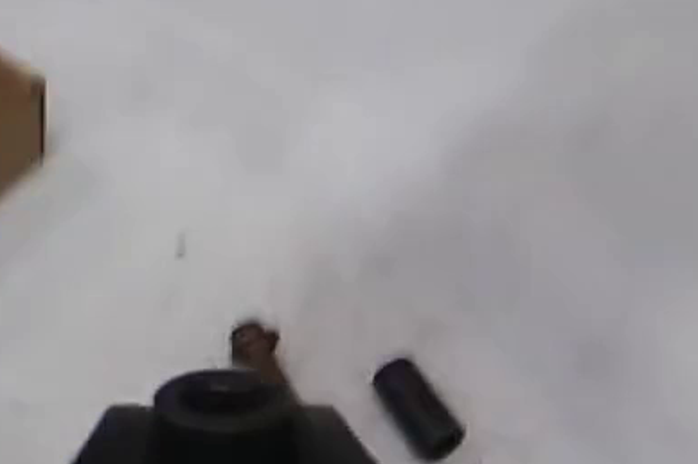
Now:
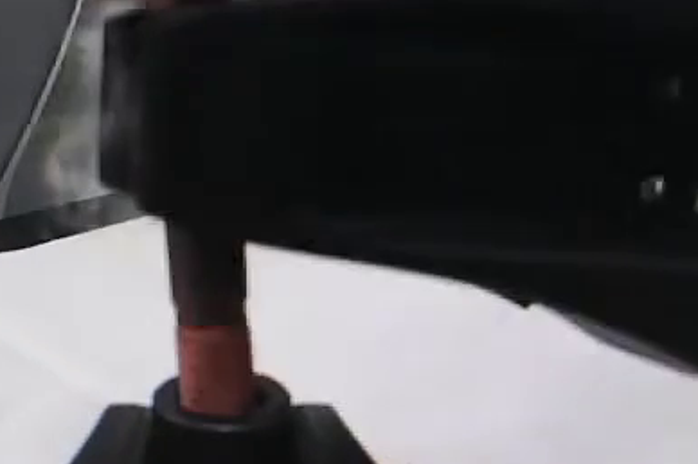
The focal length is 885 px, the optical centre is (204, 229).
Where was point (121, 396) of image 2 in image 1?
[270, 56]
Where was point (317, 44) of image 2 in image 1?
out of view
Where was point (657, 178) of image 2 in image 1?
out of view
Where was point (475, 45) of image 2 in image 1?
out of view
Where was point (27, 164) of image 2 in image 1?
out of view
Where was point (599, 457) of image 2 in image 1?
out of view
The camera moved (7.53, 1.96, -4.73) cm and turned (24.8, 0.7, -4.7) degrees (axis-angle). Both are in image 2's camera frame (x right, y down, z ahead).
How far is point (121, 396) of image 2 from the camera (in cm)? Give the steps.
Same point in image 1: (270, 56)
Lens distortion: small
Without the rotation = (270, 56) rotated by (-24.8, -0.7, 4.7) degrees = (258, 451)
Disparity in x = 258 − 121 = 137 px
Pixels from centre = 258 − 204 = 54 px
Depth = (focal length × move right − pixels from centre × move ahead) ÷ disparity = (885 × 7.53 − 54 × (-4.73)) ÷ 137 = (6664.05 − (-255.42)) ÷ 137 = 6919.47 ÷ 137 = 50.5 cm
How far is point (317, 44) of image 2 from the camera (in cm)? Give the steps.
Same point in image 1: out of view, so can't triangulate
Estimated depth ≈ 8.3 cm
